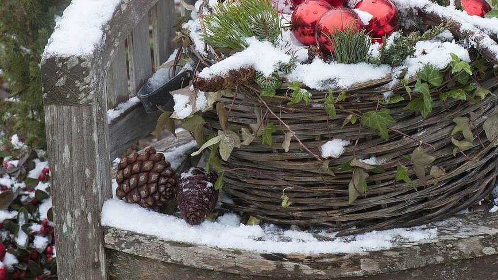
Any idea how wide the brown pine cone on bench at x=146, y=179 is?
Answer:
About 0.08 m, judging by the image.
